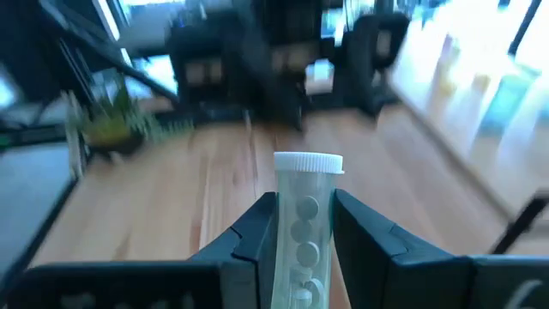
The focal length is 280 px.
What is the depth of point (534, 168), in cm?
25.0
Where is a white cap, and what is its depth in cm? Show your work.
Location: (313, 162)
Edges: (275, 160), (342, 164)
Span in pixels = √((342 - 275)² + (164 - 160)²) = 67 px
True span ≈ 2.5 cm
Depth = focal length × true span / span in pixels = 280 × 2.5 / 67 = 10.4 cm
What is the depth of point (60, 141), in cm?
56.8
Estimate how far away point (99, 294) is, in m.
0.035
